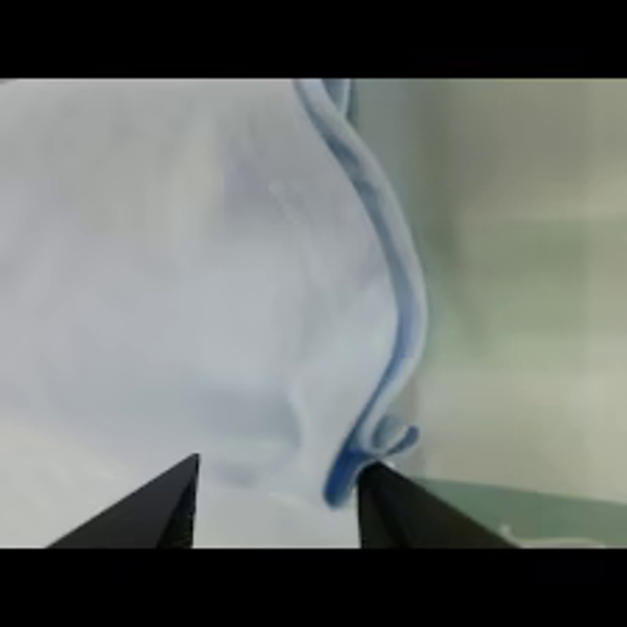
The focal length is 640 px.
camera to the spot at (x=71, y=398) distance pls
about 28.5 cm
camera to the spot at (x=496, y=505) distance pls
about 20.8 cm
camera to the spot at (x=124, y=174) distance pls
about 20.7 cm
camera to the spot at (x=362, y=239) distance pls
about 18.2 cm
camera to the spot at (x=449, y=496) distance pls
about 21.6 cm
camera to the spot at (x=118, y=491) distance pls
about 30.8 cm
